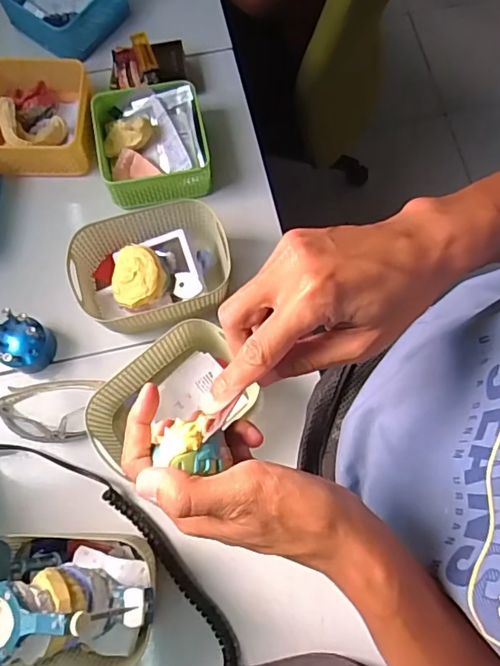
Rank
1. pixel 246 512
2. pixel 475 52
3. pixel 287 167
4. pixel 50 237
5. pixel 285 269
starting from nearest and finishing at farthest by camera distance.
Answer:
pixel 246 512 → pixel 285 269 → pixel 50 237 → pixel 287 167 → pixel 475 52

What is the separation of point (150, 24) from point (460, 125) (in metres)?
1.105

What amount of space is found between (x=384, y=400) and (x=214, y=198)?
370 millimetres

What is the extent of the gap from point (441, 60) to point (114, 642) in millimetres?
1904

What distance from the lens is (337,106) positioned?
121.6cm

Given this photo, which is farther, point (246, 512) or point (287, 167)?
point (287, 167)

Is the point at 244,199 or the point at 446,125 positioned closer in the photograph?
the point at 244,199

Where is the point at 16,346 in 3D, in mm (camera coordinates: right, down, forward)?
(-261, 16, 584)

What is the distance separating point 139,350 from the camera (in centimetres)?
61.8

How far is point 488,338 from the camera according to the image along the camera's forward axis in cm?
33.6

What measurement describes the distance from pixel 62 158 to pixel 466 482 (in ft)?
1.915

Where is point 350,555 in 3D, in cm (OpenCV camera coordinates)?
(4.9, 10.9, 25.5)

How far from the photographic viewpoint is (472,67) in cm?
178.1

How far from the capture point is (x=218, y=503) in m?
0.246

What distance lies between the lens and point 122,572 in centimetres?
49.7

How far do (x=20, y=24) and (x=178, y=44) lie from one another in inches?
8.83

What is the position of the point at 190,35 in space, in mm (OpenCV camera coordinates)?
(-88, -446, 781)

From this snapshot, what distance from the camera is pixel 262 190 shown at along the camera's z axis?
26.67 inches

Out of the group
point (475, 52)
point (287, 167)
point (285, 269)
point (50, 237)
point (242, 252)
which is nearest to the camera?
point (285, 269)

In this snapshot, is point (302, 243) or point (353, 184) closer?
point (302, 243)

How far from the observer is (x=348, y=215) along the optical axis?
63.16 inches

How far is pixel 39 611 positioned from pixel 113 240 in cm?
37.5

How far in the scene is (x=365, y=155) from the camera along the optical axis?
1471mm
